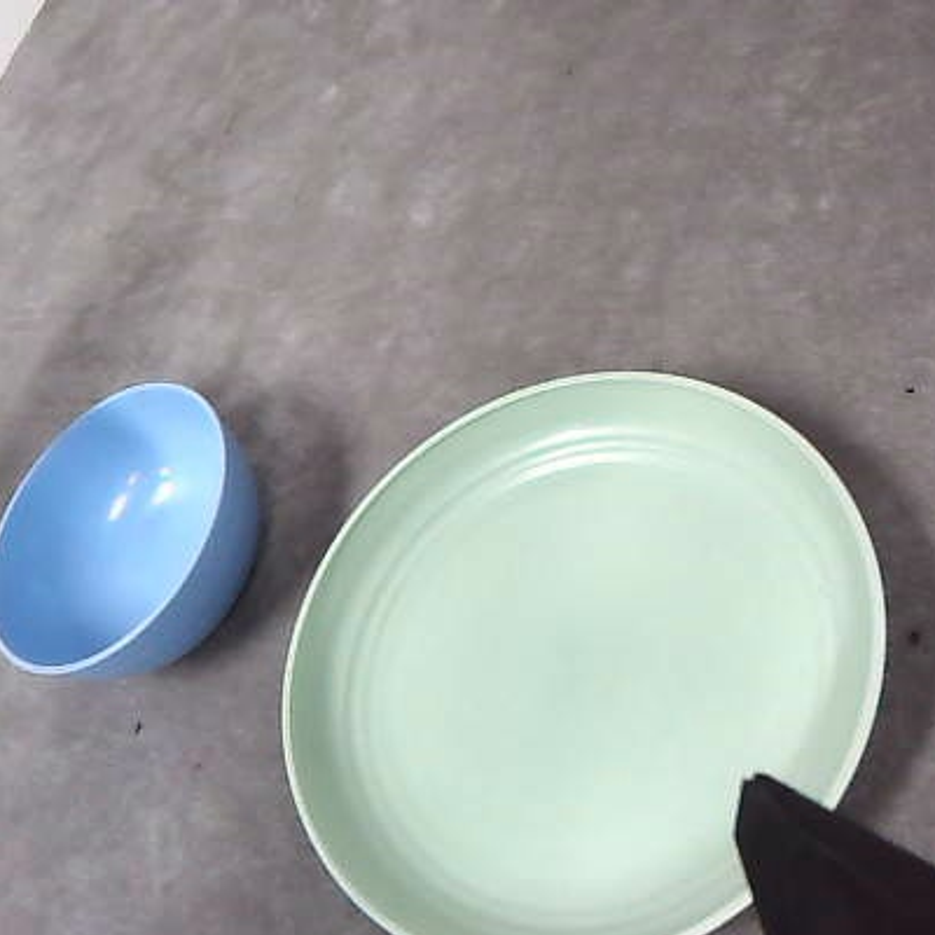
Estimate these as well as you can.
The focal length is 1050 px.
Operator: Would the NumPy slice img[:, :img.shape[1] // 2] include the blue bowl at (122,555)?
Robot: yes
Operator: Would the horizontal pixel coordinate of the centre be smaller than that of the blue bowl at (122,555)?
Robot: no
